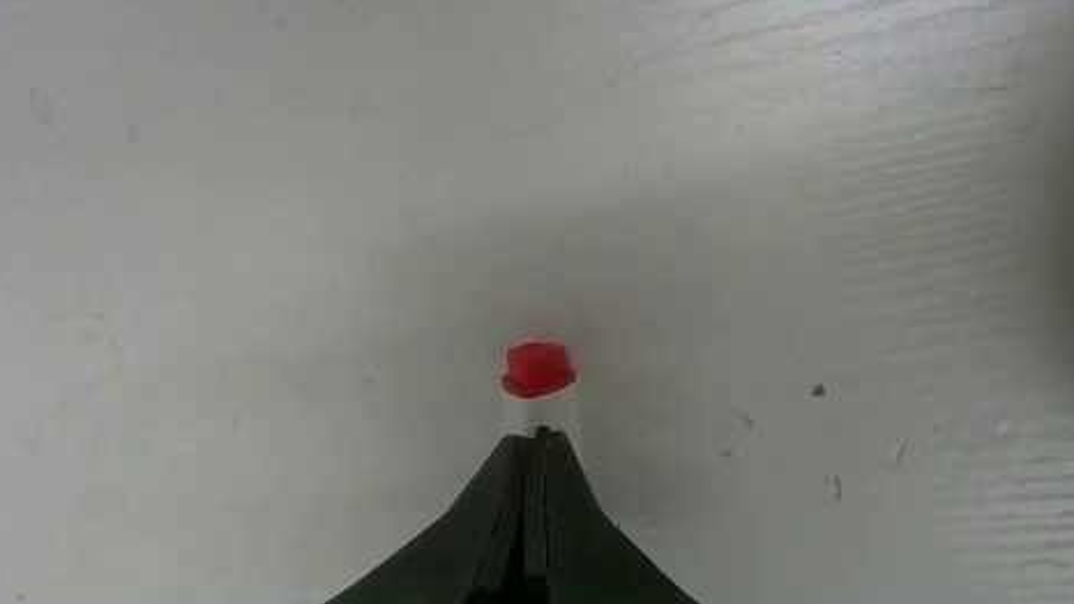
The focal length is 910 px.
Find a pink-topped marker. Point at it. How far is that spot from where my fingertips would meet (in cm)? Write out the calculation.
Where the fingertips would meet: at (537, 452), depth ~ 14.9 cm
Pink-topped marker: at (542, 397), depth ~ 15.6 cm
Ahead = object depth - fingertip depth = 15.6 - 14.9 = 0.7 cm
Right of the fingertips ~ 0.1 cm
Down from the fingertips ~ -0.8 cm
Total distance = sqrt(ahead**2 + right**2 + down**2) = sqrt(0.7**2 + 0.1**2 + (-0.8)**2) = 1.1 cm
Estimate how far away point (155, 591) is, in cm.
19.2
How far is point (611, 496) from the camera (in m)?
0.16
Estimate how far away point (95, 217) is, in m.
0.17
